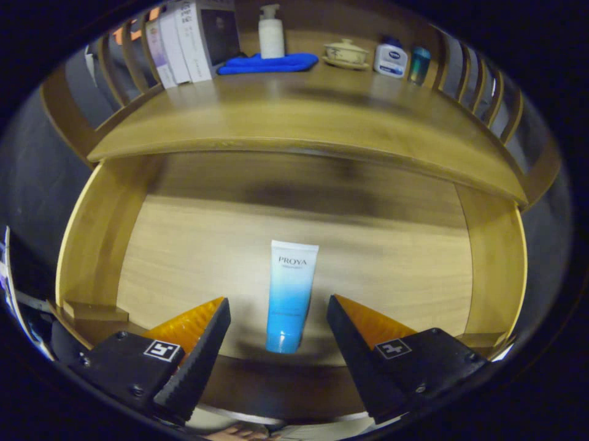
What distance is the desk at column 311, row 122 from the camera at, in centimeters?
That's 12.1 cm.
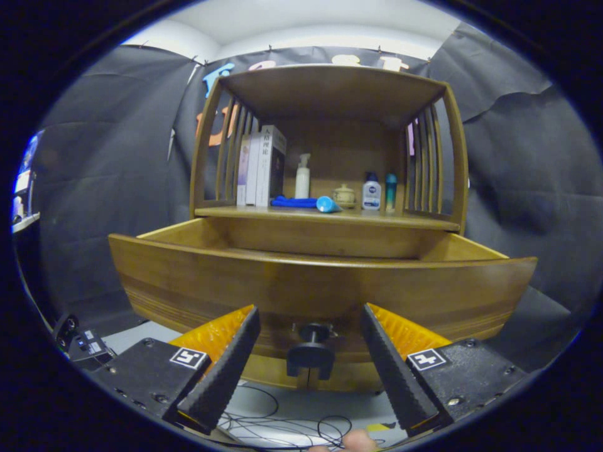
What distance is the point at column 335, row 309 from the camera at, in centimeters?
That's 14.1 cm.
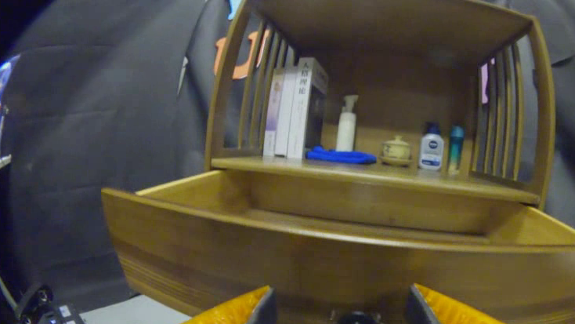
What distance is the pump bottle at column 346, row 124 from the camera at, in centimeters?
That's 61.7 cm.
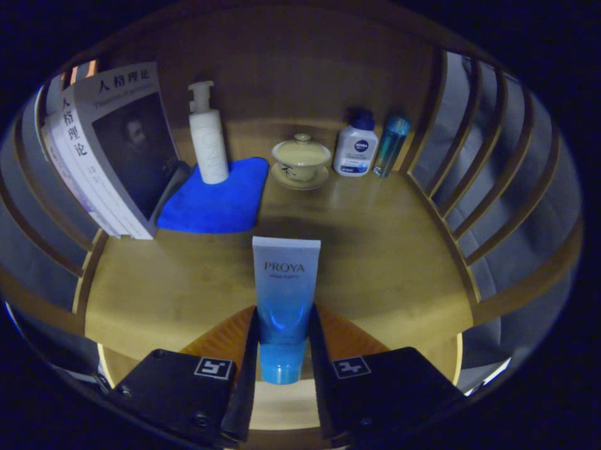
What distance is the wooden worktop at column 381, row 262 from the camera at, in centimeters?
That's 21.8 cm.
